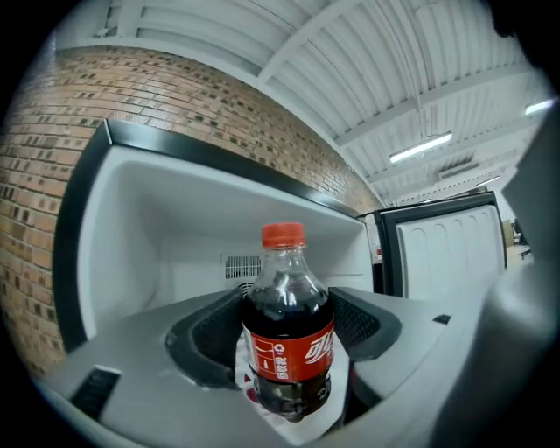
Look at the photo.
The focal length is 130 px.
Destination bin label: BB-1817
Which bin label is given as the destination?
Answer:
The destination bin label is BB-1817.
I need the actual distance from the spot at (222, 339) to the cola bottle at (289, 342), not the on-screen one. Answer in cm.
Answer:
~4.8 centimeters
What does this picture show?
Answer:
A gripper holds a bottle of dark soda with a red cap in front of an open, white-lined fridge or freezer.
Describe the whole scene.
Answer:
A wide-angle view shows a gripper holding a plastic bottle of dark drink at the front of an open appliance with a white interior and dark edges. A brick wall rises behind it, and the appliance's door stands open on the right. Overhead is a white ceiling with beams and strip lights.
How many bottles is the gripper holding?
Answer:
One bottle
